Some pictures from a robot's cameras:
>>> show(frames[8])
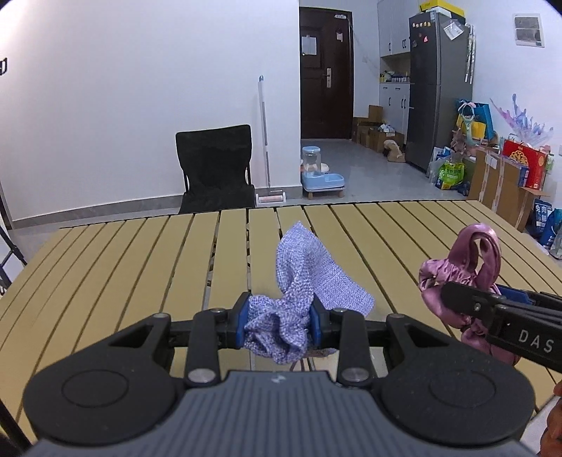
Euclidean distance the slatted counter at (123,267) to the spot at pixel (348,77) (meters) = 4.1
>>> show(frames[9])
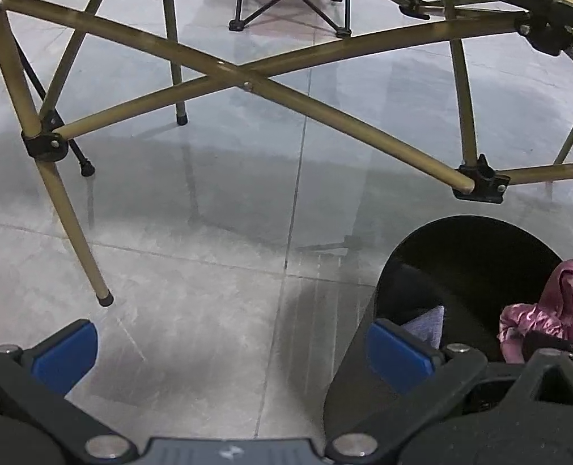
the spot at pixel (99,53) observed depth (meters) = 1.0
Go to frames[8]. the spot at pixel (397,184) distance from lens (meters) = 2.2
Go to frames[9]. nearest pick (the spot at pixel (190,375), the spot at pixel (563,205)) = spot at pixel (190,375)
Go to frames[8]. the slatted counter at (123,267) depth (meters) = 0.4
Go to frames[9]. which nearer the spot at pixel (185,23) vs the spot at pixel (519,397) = spot at pixel (519,397)
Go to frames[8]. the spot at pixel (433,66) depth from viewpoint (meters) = 1.9
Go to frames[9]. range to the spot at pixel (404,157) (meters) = 0.3
